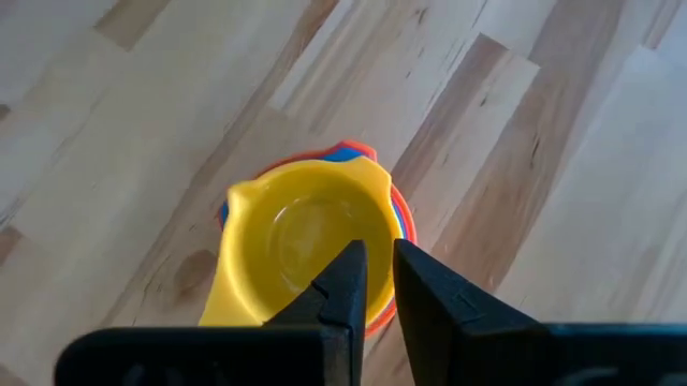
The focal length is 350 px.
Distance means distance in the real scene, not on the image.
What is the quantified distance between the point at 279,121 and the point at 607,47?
0.704ft

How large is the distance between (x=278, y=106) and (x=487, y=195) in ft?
0.456

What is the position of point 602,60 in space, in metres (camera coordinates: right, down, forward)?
(0.162, -0.085, 0.220)

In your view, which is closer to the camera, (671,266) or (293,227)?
(293,227)

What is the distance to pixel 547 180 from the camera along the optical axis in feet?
0.687

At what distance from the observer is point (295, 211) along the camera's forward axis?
0.174 meters

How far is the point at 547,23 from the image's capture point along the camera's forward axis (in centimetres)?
22.4

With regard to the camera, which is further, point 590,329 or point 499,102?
point 499,102

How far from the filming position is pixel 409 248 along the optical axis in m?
0.097

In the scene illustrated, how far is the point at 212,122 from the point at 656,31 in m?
0.290

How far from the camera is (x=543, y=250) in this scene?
20.4 cm

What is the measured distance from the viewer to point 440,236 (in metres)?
0.205

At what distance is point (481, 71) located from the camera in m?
0.220

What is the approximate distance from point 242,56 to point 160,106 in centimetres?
6.0

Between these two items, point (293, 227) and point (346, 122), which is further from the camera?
point (346, 122)

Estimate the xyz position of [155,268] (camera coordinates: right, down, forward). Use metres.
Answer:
(-0.115, 0.044, 0.204)

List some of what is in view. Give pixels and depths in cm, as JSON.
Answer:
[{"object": "yellow cup", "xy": [302, 247], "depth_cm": 17.6}]

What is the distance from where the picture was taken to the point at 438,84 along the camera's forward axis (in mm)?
219
